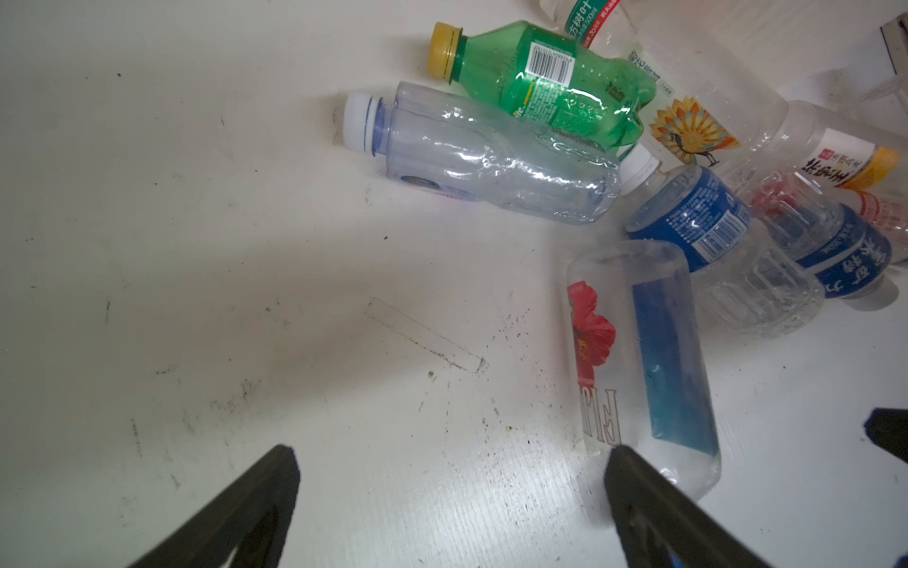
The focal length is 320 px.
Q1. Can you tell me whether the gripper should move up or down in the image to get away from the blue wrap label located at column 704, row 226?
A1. down

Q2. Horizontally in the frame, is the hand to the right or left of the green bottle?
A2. left

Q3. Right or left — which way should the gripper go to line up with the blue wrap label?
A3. right

